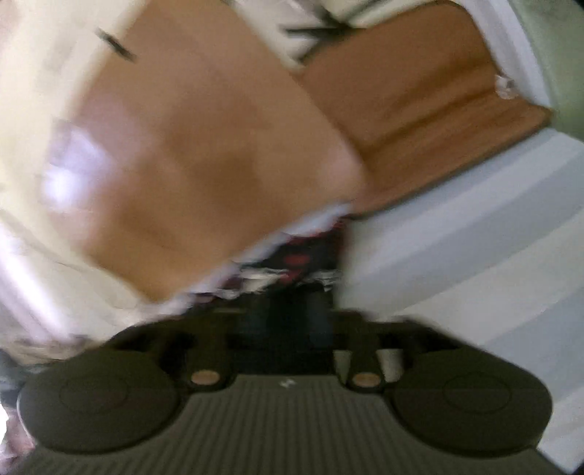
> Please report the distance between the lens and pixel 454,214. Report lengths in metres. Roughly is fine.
0.23 metres
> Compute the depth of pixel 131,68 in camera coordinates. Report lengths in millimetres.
353 millimetres
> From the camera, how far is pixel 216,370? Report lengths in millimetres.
60 millimetres
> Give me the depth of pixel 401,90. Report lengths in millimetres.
304 millimetres
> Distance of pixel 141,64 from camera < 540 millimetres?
Yes
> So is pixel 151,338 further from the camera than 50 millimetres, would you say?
Yes
